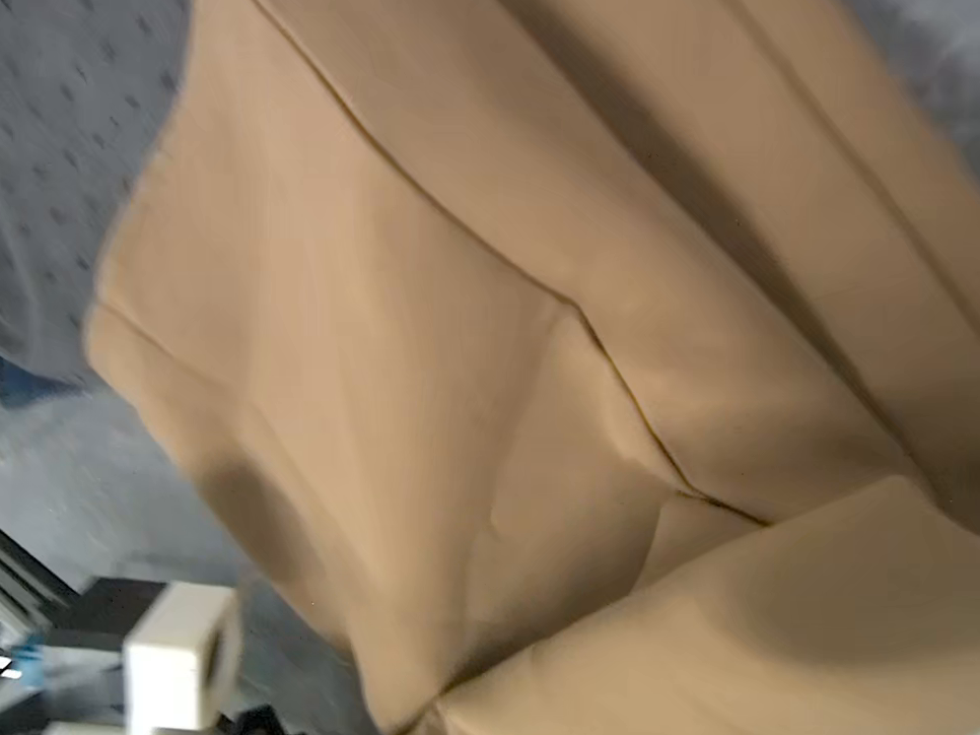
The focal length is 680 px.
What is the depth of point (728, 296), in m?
0.13
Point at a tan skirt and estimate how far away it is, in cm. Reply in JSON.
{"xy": [587, 338], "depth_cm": 14.9}
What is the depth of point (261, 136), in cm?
15.9
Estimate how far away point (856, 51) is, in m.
0.12
